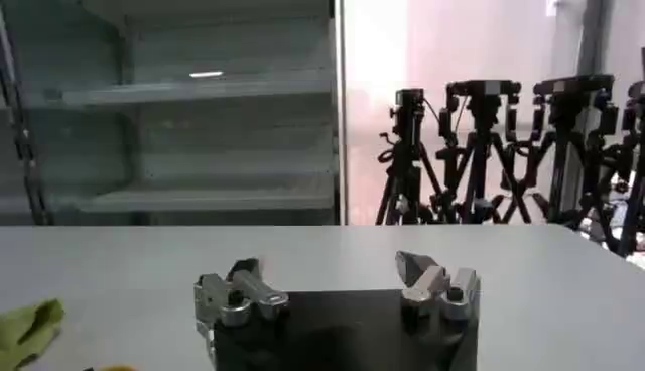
Hey, which is nearer the camera, the spot at [100, 56] or the spot at [320, 242]? The closer one is the spot at [320, 242].
In terms of depth, which comes first from the camera: the spot at [490, 342] or the spot at [321, 79]? I'd say the spot at [490, 342].
Estimate the camera's range to the spot at [593, 173]. Depth: 101.9 cm.
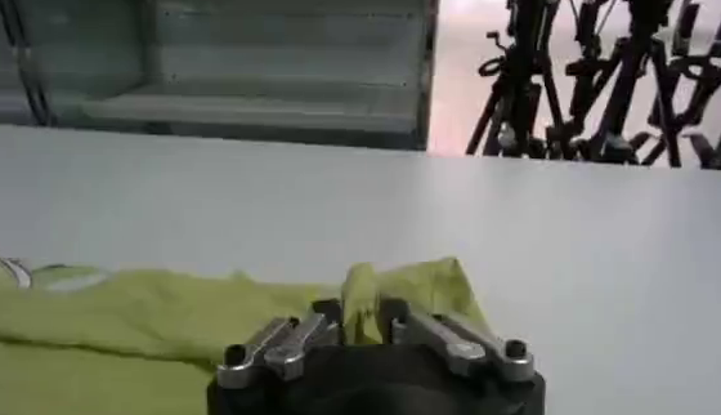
Hey, which is nearer the camera, the spot at [76, 77] or the spot at [138, 240]? The closer one is the spot at [138, 240].
In terms of depth, which comes first from the camera: the spot at [442, 133] or the spot at [286, 235]? I'd say the spot at [286, 235].
Estimate the camera's range to the spot at [35, 88]. Depth: 103.2 cm.
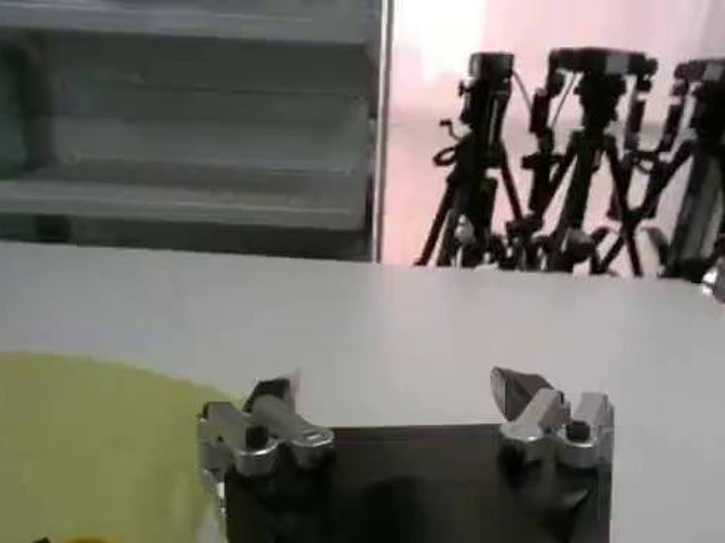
Hey, which is nearer the camera, the shirt located at [46, 441] or the spot at [191, 112]? The closer one is the shirt located at [46, 441].
In terms of depth, which comes first from the camera: the spot at [14, 359] or the spot at [344, 254]? I'd say the spot at [14, 359].
Estimate the camera's range to the spot at [659, 112]. Depth: 137.3 cm.
